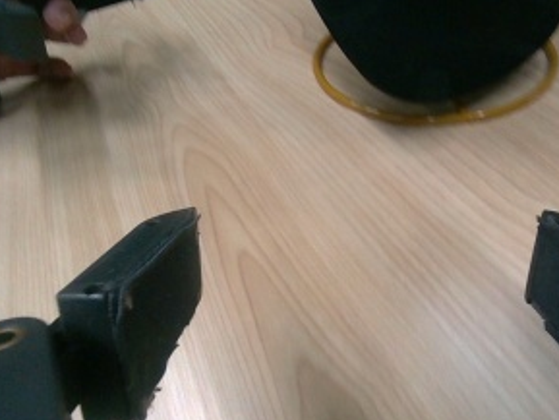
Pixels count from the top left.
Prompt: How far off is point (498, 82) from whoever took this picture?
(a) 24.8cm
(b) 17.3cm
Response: (a)

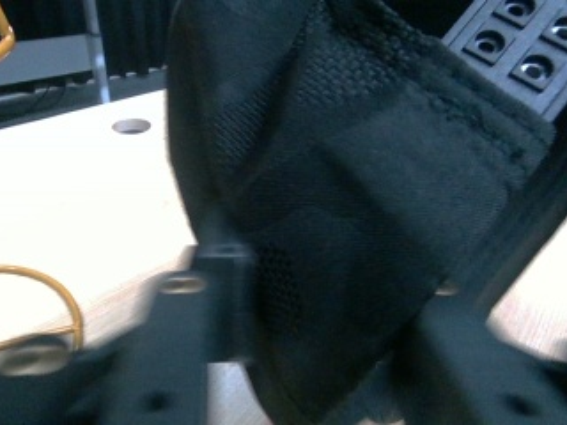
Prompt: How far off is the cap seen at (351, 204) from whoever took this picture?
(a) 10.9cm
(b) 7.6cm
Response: (b)

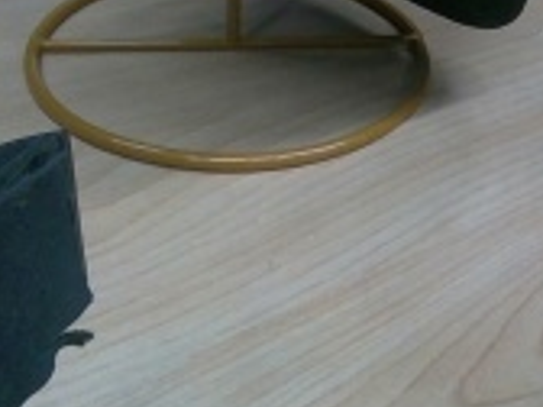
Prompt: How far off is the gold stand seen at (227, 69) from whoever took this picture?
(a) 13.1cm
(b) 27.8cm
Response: (b)

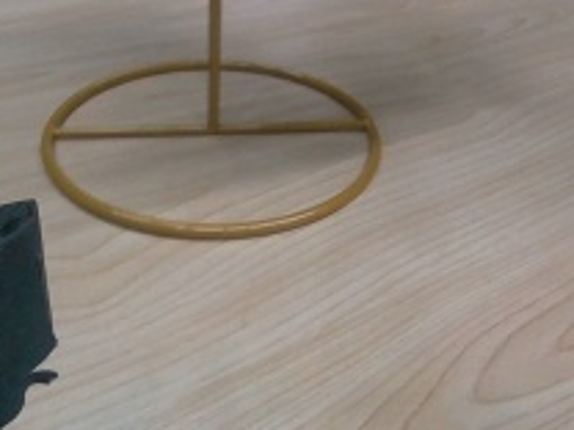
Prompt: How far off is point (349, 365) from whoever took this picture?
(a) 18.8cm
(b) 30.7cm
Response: (a)

